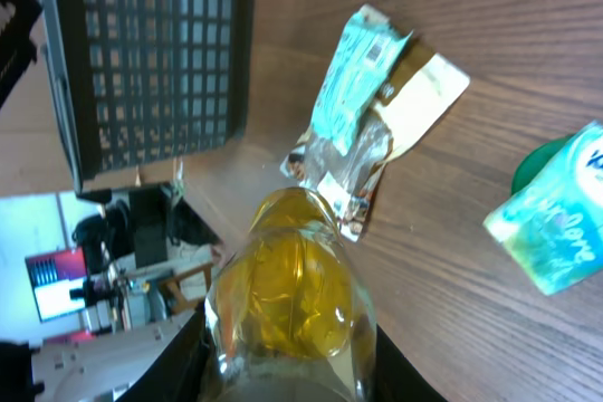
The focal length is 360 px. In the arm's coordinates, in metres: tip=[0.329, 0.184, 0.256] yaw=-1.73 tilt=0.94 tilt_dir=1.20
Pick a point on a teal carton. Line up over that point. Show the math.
Teal carton: pixel (573, 222)
Spot straight below the gripper: (536, 223)
Gap right in the picture: about 0.014 m
Gap up in the picture: about 0.005 m
Picture right, in the arm's axes = (cos(yaw), sin(yaw)) = (cos(-1.73), sin(-1.73)) = (-0.159, -0.987)
Picture up, in the arm's axes = (-sin(yaw), cos(yaw)) = (0.987, -0.159)
Move = gap right * picture right + gap up * picture up = 0.014 * (-0.159, -0.987) + 0.005 * (0.987, -0.159) = (0.003, -0.015) m
Goal = tip + move = (0.329, 0.184) + (0.003, -0.015) = (0.332, 0.169) m
Length of the move = sqrt(0.003^2 + (-0.015)^2) = 0.015 m
Lined up before the move (within 0.02 m)? 0.015 < 0.02, so yes
